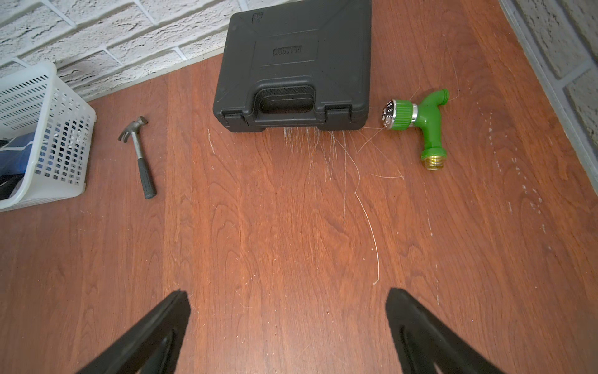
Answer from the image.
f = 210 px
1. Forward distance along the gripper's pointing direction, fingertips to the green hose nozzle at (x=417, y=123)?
237 mm
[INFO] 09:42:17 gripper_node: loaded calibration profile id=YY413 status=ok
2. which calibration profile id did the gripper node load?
It loaded calibration profile YY413.
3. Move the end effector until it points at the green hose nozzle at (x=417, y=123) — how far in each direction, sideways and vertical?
right 175 mm and up 28 mm
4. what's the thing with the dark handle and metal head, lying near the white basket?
It's a small claw hammer.
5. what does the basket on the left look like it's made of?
White plastic
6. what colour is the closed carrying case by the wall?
Black or dark grey
